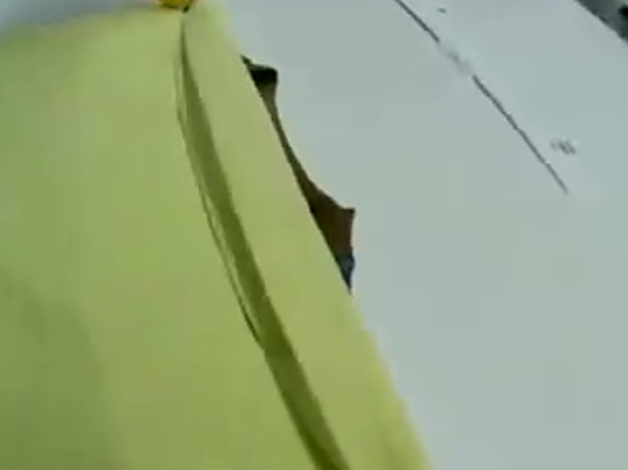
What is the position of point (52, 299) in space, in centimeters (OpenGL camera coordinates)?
(-8.8, -1.5, -12.7)

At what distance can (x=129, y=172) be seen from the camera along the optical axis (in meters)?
0.162

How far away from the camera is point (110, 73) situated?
203mm

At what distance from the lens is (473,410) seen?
137 millimetres

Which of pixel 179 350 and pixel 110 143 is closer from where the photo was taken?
pixel 179 350

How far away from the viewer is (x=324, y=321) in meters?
0.135

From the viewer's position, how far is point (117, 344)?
121 millimetres

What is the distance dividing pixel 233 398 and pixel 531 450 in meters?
0.107

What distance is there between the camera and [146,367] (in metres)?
0.119

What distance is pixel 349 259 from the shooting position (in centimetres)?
16.4

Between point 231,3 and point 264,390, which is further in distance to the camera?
point 231,3

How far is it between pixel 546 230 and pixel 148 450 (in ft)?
0.676

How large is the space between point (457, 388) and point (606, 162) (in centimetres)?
24.6

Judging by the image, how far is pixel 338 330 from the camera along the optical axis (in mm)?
134

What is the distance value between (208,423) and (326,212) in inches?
3.70

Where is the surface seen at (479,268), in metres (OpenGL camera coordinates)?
(0.071, -0.013, -0.180)

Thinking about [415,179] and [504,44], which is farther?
[504,44]
